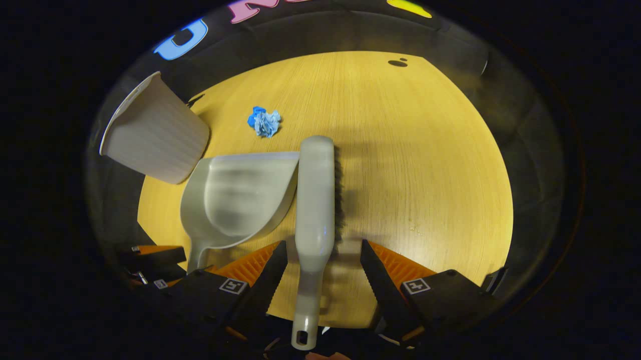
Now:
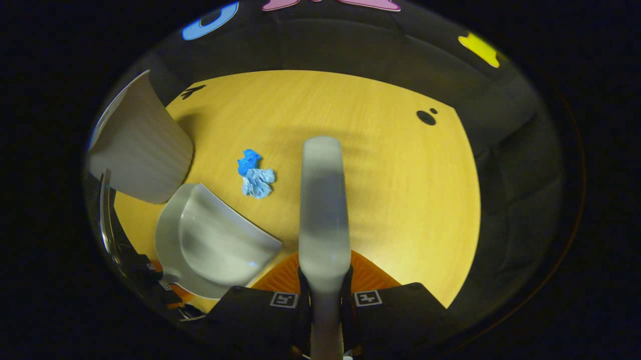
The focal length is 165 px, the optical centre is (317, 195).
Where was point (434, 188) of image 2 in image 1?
[416, 106]
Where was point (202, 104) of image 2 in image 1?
[209, 104]
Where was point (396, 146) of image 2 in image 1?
[373, 86]
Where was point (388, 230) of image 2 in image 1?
[389, 136]
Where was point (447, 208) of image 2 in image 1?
[435, 118]
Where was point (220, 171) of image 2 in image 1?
[239, 135]
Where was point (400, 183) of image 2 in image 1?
[384, 106]
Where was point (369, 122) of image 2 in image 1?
[346, 77]
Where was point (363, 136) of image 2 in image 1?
[344, 86]
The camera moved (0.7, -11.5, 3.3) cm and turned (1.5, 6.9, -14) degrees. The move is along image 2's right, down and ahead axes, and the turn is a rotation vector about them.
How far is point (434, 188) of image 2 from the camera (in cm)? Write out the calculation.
Match in image 1: (416, 106)
Lens distortion: too large to triangulate
Depth ~ 20.4 cm
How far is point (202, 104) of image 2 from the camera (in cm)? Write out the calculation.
Match in image 1: (209, 104)
Lens distortion: too large to triangulate
Depth ~ 28.8 cm
